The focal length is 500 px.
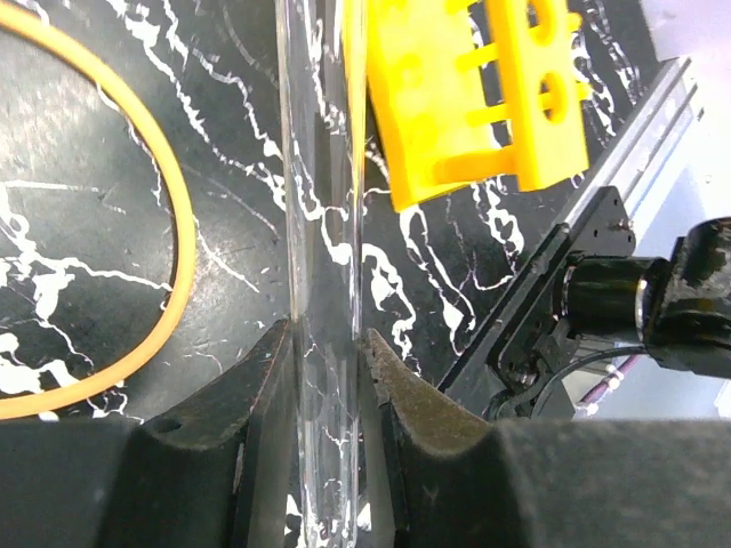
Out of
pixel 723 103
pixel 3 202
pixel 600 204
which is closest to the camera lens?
pixel 3 202

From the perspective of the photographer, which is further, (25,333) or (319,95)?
(25,333)

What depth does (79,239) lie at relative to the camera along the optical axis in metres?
0.183

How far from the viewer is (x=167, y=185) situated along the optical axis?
0.664 feet

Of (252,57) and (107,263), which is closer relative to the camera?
(107,263)

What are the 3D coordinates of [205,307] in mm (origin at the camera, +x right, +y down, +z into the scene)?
(-71, 15, 215)

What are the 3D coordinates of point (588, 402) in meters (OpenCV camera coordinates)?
(0.186, 0.107, 0.421)

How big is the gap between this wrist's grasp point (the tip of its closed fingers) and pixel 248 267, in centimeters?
9.2

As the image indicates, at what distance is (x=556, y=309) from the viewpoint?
369 millimetres

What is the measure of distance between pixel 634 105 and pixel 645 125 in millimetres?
27

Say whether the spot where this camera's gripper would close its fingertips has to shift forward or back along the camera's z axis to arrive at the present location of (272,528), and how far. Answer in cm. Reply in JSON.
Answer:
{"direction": "back", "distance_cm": 5.0}

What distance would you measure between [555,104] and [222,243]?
0.519 ft

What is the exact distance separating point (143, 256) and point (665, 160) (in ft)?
1.614

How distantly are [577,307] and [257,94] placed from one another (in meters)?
0.266

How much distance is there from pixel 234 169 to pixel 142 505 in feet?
0.643

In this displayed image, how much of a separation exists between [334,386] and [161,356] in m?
0.109

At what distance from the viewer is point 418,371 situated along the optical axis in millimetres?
299

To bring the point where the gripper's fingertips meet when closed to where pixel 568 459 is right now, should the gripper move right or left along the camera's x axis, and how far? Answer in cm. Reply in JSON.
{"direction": "right", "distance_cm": 2.5}

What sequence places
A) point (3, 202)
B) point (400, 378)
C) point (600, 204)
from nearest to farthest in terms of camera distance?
1. point (400, 378)
2. point (3, 202)
3. point (600, 204)

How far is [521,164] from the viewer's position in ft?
0.690

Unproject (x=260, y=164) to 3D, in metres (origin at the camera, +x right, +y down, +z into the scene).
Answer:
(-0.049, -0.051, 0.229)

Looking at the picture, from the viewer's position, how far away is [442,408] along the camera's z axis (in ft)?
0.287

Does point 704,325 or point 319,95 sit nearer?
point 319,95

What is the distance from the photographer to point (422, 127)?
0.270 meters

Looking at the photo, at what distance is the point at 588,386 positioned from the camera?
421mm

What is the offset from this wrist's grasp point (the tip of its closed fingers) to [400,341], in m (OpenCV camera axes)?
(0.031, 0.020, 0.140)

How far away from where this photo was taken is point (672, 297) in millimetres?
297
